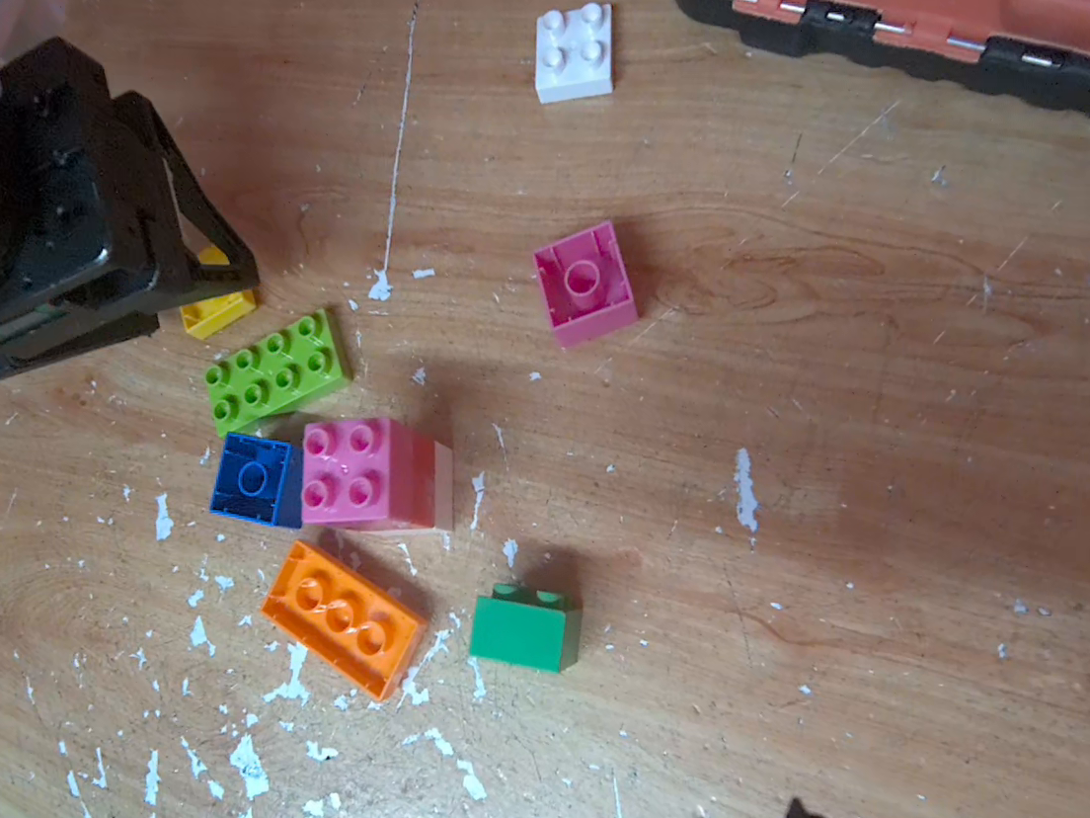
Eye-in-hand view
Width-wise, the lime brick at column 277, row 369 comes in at 3.4cm.
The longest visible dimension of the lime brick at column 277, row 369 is 6.1cm.
